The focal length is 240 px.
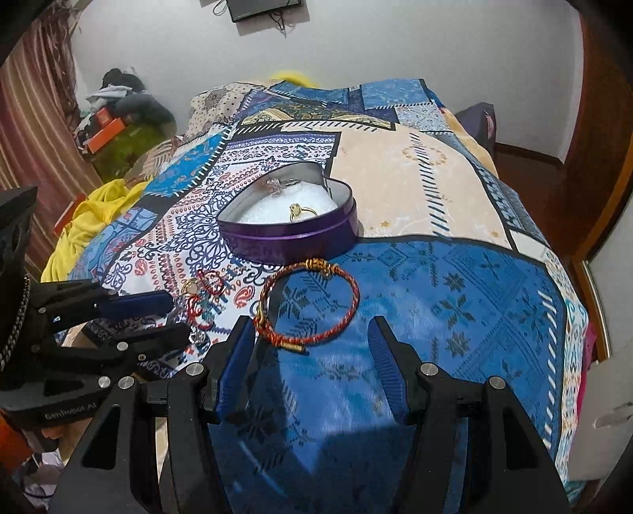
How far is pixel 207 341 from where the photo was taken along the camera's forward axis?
0.139 m

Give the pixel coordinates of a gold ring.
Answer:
[298, 209]

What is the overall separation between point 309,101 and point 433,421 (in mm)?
784

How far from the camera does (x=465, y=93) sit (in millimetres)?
967

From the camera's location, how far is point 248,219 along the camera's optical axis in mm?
181

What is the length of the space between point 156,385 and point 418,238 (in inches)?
6.63

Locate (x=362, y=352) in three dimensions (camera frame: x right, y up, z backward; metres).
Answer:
(0.028, -0.046, -0.115)

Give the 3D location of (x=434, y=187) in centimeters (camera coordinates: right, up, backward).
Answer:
(11.6, 6.9, -19.6)

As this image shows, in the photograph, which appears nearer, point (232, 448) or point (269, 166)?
point (232, 448)

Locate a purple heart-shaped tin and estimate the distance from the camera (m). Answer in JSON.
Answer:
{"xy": [291, 239], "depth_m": 0.151}

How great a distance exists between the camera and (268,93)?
1.962ft

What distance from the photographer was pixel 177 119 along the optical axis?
4.527 feet

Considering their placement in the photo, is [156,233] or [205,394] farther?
[156,233]

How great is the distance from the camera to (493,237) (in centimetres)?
14.5

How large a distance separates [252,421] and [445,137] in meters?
0.572

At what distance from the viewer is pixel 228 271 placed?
7.02 inches

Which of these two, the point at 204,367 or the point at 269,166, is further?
the point at 269,166

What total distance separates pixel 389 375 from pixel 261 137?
0.336 m

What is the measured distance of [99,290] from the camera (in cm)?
13.1
